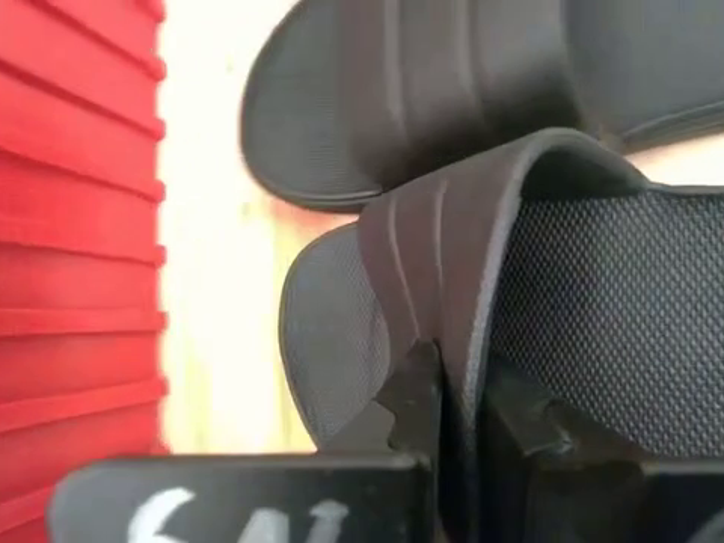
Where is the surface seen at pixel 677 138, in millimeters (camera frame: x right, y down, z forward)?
(100, -42, 145)

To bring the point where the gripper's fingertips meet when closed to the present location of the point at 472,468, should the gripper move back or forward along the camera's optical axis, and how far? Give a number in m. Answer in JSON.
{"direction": "back", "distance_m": 0.029}

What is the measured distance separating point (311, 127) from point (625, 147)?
11.1 cm

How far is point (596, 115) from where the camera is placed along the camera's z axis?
140mm

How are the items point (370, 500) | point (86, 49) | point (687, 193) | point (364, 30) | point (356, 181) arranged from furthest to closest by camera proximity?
point (86, 49) > point (356, 181) > point (364, 30) > point (687, 193) > point (370, 500)

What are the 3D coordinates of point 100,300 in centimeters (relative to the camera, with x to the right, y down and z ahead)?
(-10.8, 1.2, 21.3)

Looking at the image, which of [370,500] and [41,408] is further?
[41,408]

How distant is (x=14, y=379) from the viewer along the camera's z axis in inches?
7.03

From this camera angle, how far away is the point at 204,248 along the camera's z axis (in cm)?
24.4

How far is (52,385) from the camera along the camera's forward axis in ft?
0.625

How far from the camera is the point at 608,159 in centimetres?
10.6

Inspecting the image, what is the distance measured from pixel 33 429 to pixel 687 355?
0.686 ft

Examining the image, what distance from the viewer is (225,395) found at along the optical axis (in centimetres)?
23.3

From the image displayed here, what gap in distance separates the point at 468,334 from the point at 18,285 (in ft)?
0.558

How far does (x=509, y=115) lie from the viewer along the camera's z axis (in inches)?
5.04

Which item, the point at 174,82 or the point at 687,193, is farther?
the point at 174,82

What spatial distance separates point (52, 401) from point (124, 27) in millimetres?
168

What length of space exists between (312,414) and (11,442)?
0.337 feet

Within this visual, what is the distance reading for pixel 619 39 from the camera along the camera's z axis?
0.140 m

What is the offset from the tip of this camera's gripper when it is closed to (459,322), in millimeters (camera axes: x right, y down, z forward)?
(-3, -11, -19)

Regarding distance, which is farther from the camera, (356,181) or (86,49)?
(86,49)

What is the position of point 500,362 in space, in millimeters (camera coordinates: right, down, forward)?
(25, 17, 87)

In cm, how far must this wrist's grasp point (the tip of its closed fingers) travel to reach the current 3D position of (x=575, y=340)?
3.4

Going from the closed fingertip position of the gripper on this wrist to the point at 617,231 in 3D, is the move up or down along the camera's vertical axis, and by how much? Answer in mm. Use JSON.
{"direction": "up", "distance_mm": 30}

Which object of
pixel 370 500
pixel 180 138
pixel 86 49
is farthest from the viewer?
pixel 180 138

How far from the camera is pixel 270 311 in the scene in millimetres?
225

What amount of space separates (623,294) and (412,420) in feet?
0.242
